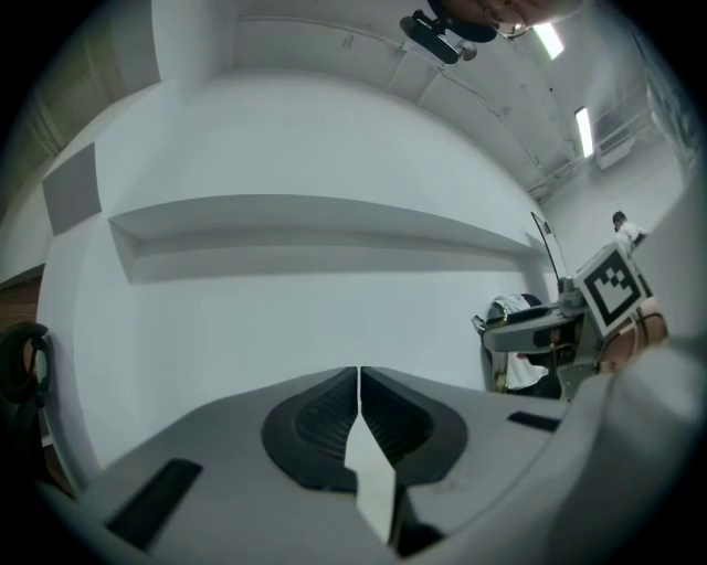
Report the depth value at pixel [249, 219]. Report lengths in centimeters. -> about 41.2 centimeters
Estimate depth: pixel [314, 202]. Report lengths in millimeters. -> about 408 millimeters
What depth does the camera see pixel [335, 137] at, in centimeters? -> about 48.0 centimeters
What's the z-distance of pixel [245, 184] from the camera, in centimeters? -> about 32.9 centimeters
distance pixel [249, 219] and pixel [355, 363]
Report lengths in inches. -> about 20.6 inches
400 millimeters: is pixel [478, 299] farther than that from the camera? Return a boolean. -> true
